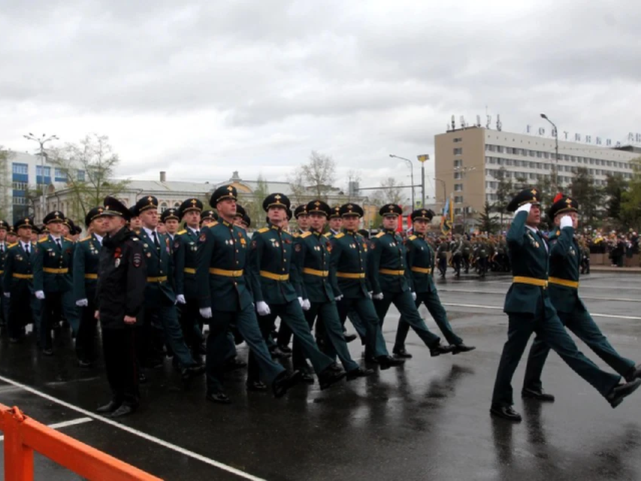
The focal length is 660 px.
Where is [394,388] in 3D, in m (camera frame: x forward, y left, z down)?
(7.25, -0.81, 1.62)

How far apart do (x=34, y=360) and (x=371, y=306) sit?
488 centimetres

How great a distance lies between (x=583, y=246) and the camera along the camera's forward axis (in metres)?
27.2

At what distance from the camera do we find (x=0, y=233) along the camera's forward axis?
42.3 feet

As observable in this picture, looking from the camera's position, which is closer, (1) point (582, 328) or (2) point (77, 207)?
(1) point (582, 328)

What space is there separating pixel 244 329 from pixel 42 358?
4.19 meters

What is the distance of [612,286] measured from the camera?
64.7 ft

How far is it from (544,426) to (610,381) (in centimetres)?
73

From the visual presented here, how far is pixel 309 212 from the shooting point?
8133 mm

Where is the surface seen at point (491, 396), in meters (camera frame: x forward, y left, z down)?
(6.79, -1.76, 1.60)

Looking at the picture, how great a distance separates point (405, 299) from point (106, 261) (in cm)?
397

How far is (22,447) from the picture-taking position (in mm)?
3136

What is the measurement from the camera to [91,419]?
6.21 m

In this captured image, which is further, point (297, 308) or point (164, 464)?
point (297, 308)

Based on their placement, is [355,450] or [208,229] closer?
[355,450]

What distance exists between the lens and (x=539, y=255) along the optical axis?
20.7ft

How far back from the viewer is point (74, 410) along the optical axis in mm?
6543

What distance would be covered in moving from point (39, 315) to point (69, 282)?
2.49ft

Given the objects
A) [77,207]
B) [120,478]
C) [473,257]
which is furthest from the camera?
[77,207]

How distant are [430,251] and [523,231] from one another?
3650 millimetres

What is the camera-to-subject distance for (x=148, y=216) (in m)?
8.54

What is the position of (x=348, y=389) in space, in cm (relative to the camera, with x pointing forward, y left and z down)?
(727, -30, 164)

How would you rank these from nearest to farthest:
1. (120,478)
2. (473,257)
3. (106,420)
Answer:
(120,478), (106,420), (473,257)
